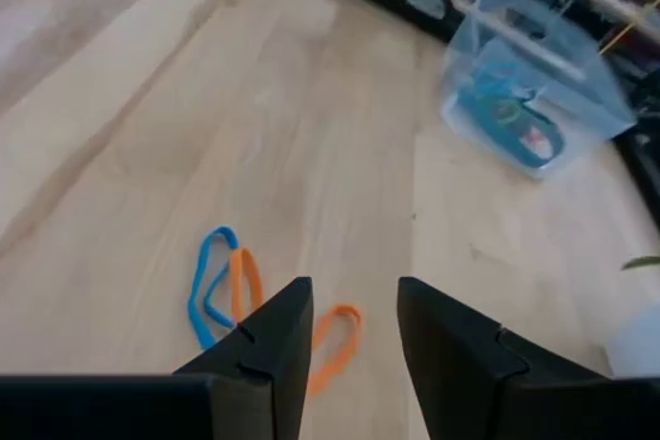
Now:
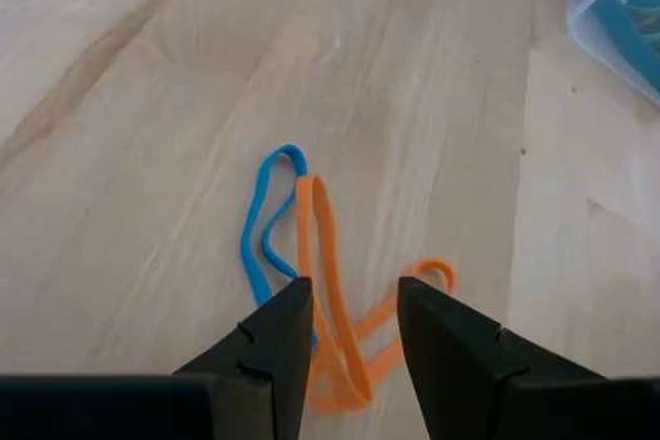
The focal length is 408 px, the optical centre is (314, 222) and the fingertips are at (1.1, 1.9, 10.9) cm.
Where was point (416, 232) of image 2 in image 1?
[329, 284]
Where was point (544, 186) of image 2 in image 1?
[433, 241]
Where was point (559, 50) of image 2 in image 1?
[439, 135]
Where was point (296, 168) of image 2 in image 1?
[229, 244]
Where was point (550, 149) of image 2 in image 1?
[437, 212]
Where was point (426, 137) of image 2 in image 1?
[334, 211]
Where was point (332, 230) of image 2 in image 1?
[260, 288]
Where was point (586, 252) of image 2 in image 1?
[472, 289]
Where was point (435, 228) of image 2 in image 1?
[345, 281]
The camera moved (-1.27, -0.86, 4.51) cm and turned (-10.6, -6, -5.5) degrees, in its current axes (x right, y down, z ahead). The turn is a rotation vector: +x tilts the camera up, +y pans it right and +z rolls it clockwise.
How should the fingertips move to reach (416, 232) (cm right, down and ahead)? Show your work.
Match in image 1: (329, 284)
Lens distortion: small
Corrected for the turn = (329, 284) rotated by (10.6, 6, 5.5) degrees = (369, 212)
Parallax in x = 369 - 416 = -47 px
Pixels from centre = 369 - 314 = 55 px
Depth = (focal length * move right - pixels from centre * move ahead) / parallax = (408 * (-1.27) - 55 * 4.51) / (-47) = (-518.16 - 248.05) / (-47) = -766.21 / (-47) = 16.3 cm
Right of the camera = (x - centre x) * depth / focal length = (416 - 314) * 16.3 / 408 = 4.1 cm
Down from the camera = (y - centre y) * depth / focal length = (232 - 222) * 16.3 / 408 = 0.4 cm
Offset = (right, down, depth) - fingertips = (4.1, 0.4, 16.3) - (1.1, 1.9, 10.9) = (3.0, -1.5, 5.4) cm
Between the fingers? no
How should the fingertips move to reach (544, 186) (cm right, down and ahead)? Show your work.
Match in image 1: (433, 241)
Lens distortion: small
Corrected for the turn = (433, 241) rotated by (10.6, 6, 5.5) degrees = (483, 178)
Parallax in x = 483 - 544 = -61 px
Pixels from centre = 483 - 314 = 169 px
Depth = (focal length * move right - pixels from centre * move ahead) / parallax = (408 * (-1.27) - 169 * 4.51) / (-61) = (-518.16 - 762.19) / (-61) = -1280.35 / (-61) = 21.0 cm
Right of the camera = (x - centre x) * depth / focal length = (544 - 314) * 21.0 / 408 = 11.8 cm
Down from the camera = (y - centre y) * depth / focal length = (186 - 222) * 21.0 / 408 = -1.9 cm
Offset = (right, down, depth) - fingertips = (11.8, -1.9, 21.0) - (1.1, 1.9, 10.9) = (10.7, -3.8, 10.1) cm
Between the fingers? no
